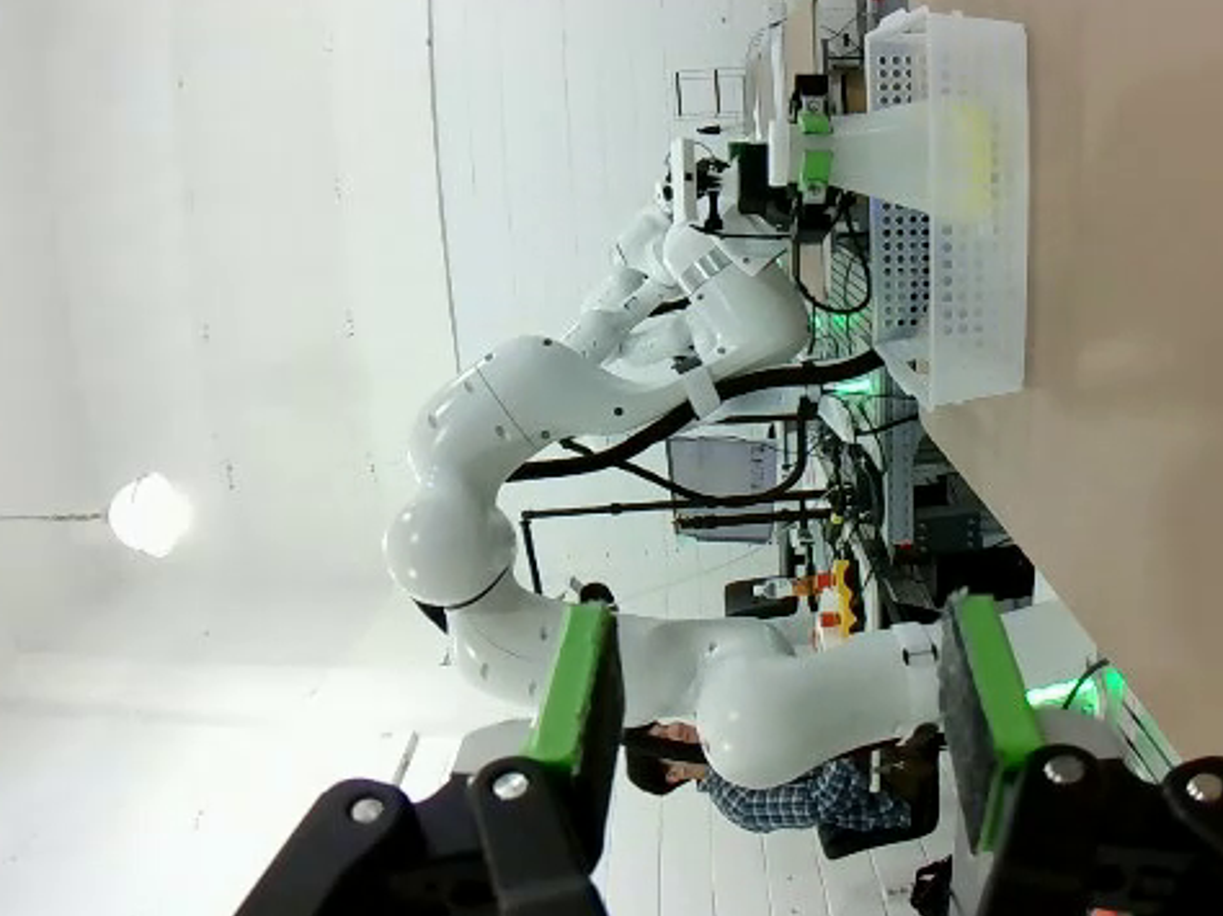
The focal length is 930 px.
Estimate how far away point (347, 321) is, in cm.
410.0
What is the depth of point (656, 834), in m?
2.946
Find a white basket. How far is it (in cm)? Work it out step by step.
Pixel: (948, 230)
Edge pixels: (934, 14), (934, 406)
Apparent span = 406 − 14 = 392 px
Real span ≈ 28.2 cm
Distance = focal length × real span ÷ apparent span = 930 × 28.2 ÷ 392 = 66.9 cm
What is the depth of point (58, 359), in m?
3.753
